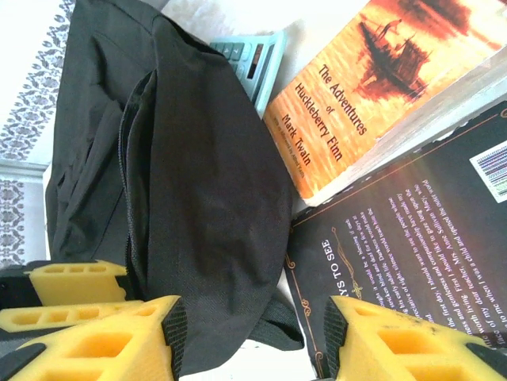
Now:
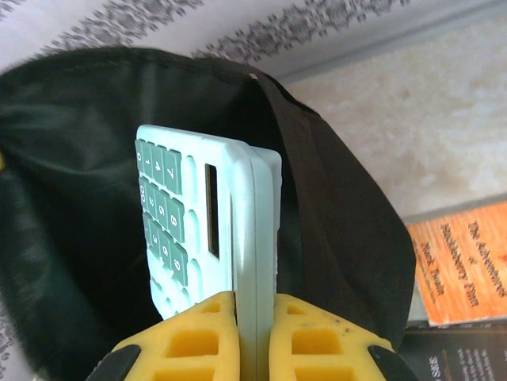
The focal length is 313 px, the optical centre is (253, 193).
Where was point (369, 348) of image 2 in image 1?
on the gripper
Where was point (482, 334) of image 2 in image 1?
[365, 190]
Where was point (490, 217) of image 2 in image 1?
[338, 51]
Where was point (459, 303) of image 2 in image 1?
[325, 165]
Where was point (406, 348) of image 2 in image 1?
[298, 240]
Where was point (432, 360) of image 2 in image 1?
[324, 244]
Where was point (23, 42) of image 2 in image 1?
out of view
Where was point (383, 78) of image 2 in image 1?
out of view
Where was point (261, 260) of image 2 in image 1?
moved
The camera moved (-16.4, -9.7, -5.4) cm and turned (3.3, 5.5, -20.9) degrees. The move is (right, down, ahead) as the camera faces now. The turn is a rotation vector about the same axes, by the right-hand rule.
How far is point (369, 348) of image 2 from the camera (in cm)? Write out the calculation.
In image 1: it moves with the camera, so can't triangulate
Depth ≈ 6.2 cm
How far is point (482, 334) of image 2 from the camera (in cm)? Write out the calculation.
In image 1: (365, 190)
Lens distortion: small
With the camera's turn undone = (365, 190) rotated by (-3.3, -5.5, 20.9) degrees = (324, 241)
Parallax in x = 324 - 482 = -158 px
Pixels from centre = 324 - 253 = 71 px
Depth = (focal length × move right - pixels from centre × move ahead) / parallax = (313 × (-16.4) - 71 × (-5.4)) / (-158) = (-5133.2 - (-383.4)) / (-158) = -4749.8 / (-158) = 30.1 cm
